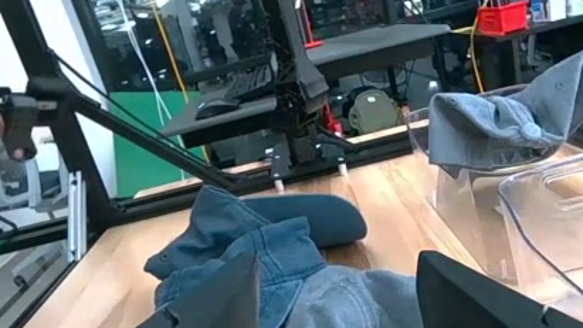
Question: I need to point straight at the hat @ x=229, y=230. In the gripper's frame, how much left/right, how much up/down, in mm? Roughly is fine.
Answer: 78 to the left, then 126 down

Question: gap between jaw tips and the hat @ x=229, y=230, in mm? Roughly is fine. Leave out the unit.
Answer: 321

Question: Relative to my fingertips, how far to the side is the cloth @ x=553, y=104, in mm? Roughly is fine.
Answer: 221 to the right

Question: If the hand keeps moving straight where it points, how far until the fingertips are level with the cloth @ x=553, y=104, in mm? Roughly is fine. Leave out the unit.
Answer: 327

